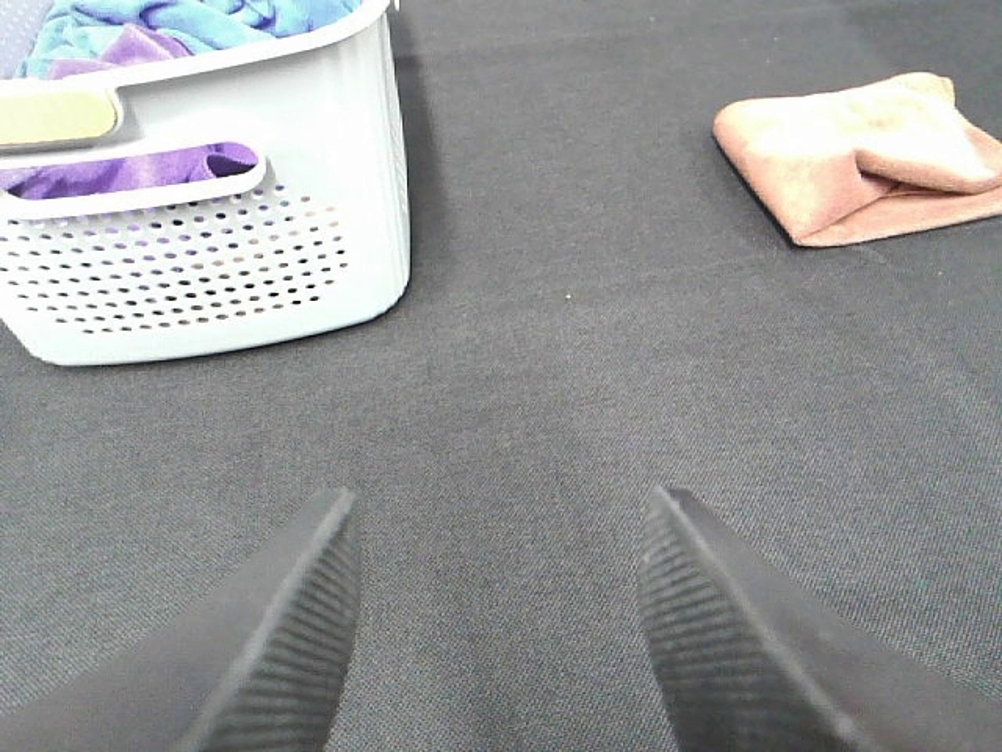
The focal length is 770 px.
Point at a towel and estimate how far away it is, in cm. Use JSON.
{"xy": [879, 160], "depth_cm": 49.2}
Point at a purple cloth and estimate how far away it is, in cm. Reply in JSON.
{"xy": [136, 46], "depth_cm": 47.6}
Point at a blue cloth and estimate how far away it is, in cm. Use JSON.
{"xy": [82, 30], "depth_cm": 50.2}
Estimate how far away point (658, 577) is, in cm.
11.0
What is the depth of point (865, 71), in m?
0.638
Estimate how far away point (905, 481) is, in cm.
40.1
